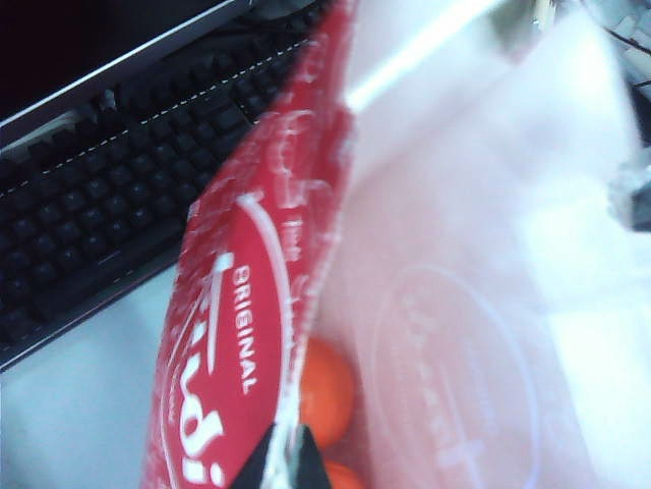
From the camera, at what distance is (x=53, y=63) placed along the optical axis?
25.6cm

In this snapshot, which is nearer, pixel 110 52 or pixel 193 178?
pixel 110 52

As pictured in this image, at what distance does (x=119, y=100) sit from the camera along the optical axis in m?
0.400

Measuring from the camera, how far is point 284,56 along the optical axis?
1.479ft

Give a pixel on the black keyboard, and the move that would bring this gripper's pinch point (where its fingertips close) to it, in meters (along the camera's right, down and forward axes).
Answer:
(102, 195), offset (-0.175, -0.078, 0.274)

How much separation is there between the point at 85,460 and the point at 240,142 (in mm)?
272

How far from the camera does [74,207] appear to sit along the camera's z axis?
0.362 meters

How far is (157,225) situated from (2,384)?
0.521ft

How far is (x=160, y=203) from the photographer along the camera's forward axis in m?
0.376

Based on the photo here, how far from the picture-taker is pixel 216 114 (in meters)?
0.413

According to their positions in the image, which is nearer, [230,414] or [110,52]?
[230,414]

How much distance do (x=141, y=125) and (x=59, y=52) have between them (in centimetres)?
14.7

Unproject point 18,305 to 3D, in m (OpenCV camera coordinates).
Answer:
(-0.228, 0.043, 0.336)

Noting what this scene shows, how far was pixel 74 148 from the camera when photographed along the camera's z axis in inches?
14.93

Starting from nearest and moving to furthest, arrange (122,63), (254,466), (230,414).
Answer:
(254,466) < (230,414) < (122,63)

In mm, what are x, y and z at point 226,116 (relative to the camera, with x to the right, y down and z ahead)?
(-96, -115, 413)

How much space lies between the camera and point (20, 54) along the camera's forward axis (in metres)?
0.237

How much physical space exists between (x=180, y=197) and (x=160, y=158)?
0.039 m
